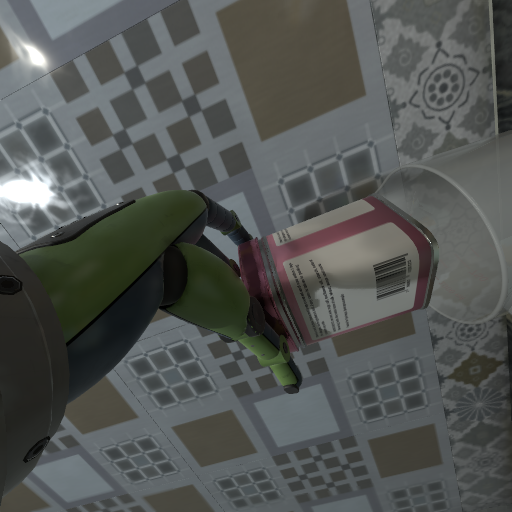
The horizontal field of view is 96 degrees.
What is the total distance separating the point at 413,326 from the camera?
307 mm

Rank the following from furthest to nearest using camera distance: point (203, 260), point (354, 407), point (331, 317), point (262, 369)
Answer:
point (354, 407) → point (262, 369) → point (331, 317) → point (203, 260)

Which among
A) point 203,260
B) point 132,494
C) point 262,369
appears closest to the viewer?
point 203,260

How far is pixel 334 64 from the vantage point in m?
0.212

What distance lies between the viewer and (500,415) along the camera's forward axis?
0.361m

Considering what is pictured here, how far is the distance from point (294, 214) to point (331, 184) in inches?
1.99

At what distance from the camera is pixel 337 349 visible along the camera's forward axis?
1.051ft

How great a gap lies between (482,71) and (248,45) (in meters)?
0.221

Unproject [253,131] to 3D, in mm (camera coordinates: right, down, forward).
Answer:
(-3, -127, 231)

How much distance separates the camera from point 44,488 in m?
0.430

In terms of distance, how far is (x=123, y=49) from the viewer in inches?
8.24

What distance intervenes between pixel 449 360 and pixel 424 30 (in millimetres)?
394

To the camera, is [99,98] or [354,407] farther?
[354,407]

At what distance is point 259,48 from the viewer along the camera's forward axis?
0.209 meters

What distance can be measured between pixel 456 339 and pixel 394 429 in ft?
0.614

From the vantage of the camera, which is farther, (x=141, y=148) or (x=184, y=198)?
(x=141, y=148)

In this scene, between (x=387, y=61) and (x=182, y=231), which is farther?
(x=387, y=61)

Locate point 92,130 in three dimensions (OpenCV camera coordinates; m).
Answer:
(-0.167, -0.128, 0.231)

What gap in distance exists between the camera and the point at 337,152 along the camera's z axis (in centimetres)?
23.7

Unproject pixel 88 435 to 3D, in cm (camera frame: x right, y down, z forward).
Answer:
(-28.2, 30.2, 38.1)

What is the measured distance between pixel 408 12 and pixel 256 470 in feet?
2.138

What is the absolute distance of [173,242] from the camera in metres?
0.083

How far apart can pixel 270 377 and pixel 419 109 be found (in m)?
0.372
